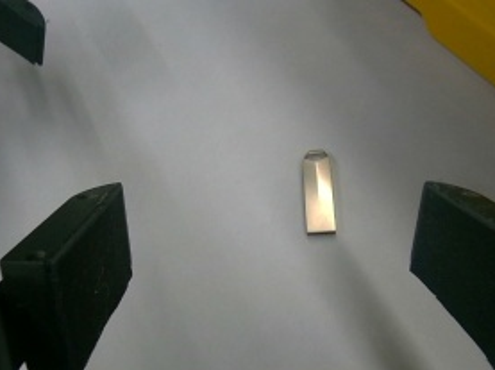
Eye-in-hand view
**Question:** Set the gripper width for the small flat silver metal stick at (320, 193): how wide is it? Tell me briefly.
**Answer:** Approximately 0.5 in.

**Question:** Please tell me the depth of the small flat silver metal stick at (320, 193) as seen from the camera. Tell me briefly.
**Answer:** It's roughly 6.6 in from the lens.

